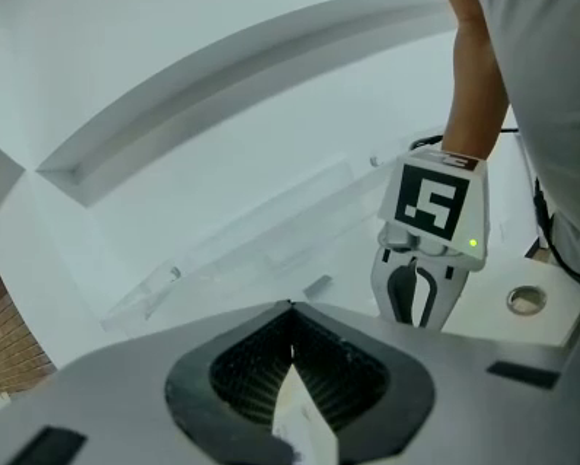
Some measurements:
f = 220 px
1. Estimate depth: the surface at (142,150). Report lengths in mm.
About 587 mm
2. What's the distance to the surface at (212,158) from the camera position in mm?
About 623 mm
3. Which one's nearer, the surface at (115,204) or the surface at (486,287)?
The surface at (115,204)
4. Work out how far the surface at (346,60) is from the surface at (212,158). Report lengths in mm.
About 563 mm
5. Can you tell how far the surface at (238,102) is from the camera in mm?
About 590 mm
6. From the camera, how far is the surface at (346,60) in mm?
About 592 mm
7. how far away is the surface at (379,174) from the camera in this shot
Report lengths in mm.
About 258 mm
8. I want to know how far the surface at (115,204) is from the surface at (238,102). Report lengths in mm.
About 527 mm
